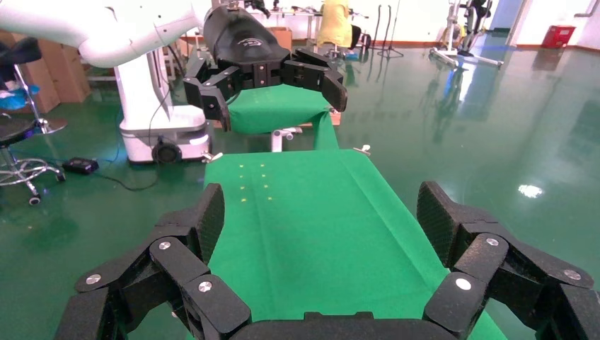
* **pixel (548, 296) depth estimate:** 89 mm
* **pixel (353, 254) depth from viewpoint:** 633 mm
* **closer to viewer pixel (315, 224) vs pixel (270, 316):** Pixel (270, 316)
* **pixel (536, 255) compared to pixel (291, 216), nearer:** Pixel (536, 255)
